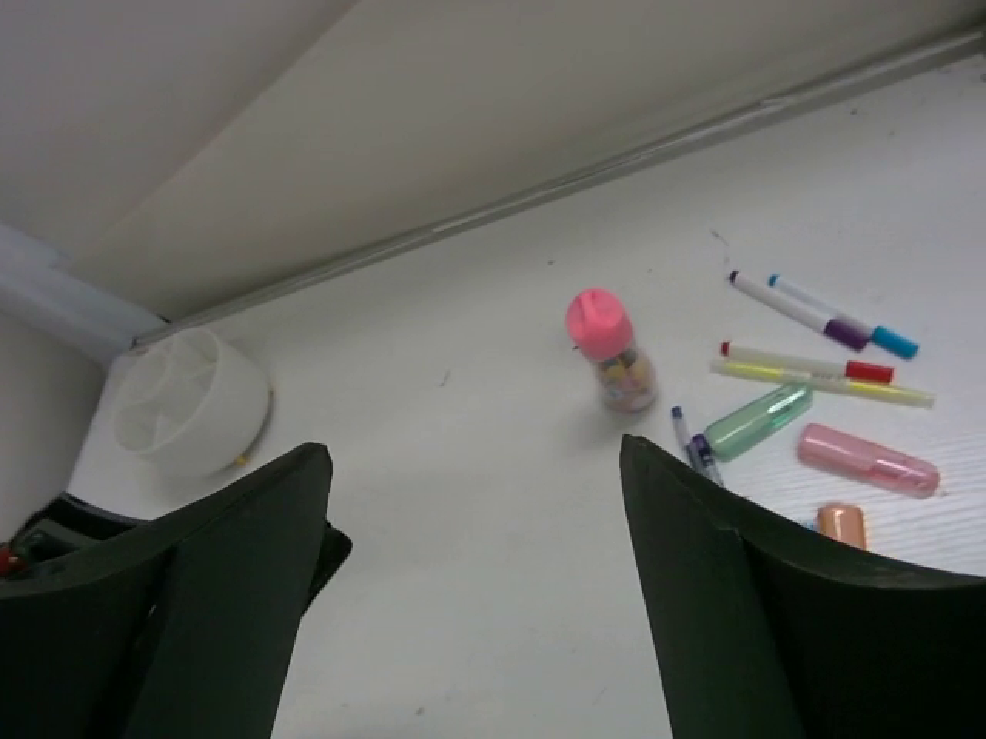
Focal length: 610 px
> Should a centred tool travel towards or away from the left side of the frame to grab the pink case at (x=829, y=450)?
away from
> Someone directly behind the camera, looking where it looks, wants to face the pink case at (x=829, y=450). Should they turn right or left?
right
